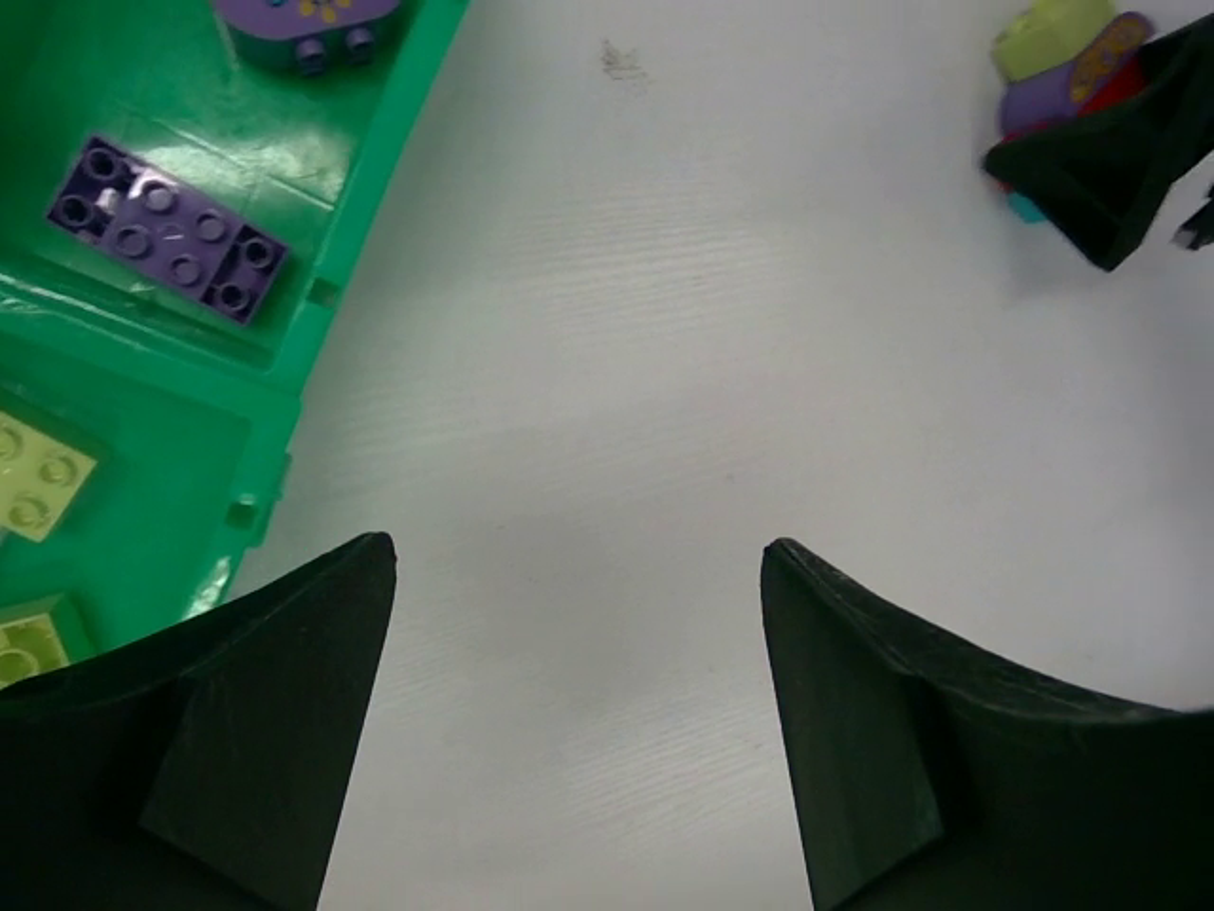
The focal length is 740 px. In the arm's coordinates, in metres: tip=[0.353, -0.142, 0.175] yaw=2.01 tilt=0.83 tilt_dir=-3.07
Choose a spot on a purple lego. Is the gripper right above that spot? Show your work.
Purple lego: pixel (124, 207)
Going straight down, the gripper lands at: (441, 463)
Offset right in the image ≈ -0.099 m
Offset up in the image ≈ 0.085 m
Image right, in the arm's axes = (cos(yaw), sin(yaw)) = (cos(2.01), sin(2.01)) = (-0.425, 0.905)
Image up, in the arm's axes = (-sin(yaw), cos(yaw)) = (-0.905, -0.425)
Move = offset right × image right + offset up × image up = -0.099 × (-0.425, 0.905) + 0.085 × (-0.905, -0.425) = (-0.035, -0.126) m
New position = tip + move = (0.353, -0.142) + (-0.035, -0.126) = (0.318, -0.268) m
Distance to move = √((-0.035)² + (-0.126)²) = 0.131 m
Lined up (within 0.02 m)? 0.131 ≥ 0.02, so no
